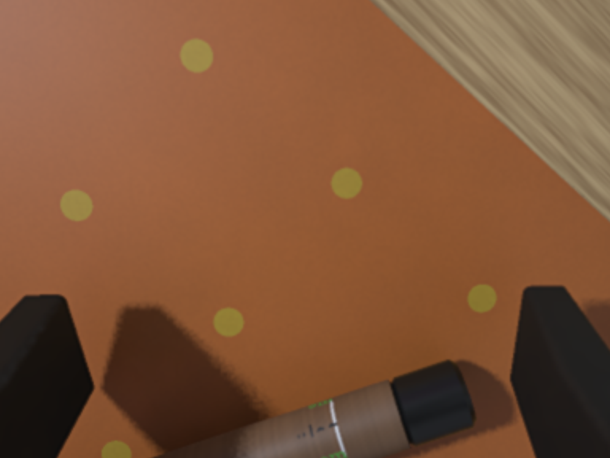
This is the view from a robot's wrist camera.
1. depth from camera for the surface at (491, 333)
10.6 cm
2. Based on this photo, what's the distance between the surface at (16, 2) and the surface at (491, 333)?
9.8 cm
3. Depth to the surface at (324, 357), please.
10.8 cm
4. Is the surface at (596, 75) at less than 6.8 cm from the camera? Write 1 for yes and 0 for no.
0
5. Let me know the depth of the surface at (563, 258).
10.4 cm
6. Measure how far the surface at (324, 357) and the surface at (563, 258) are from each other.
4.7 cm
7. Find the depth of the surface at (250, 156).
10.2 cm
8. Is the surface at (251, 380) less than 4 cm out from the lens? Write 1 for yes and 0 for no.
0
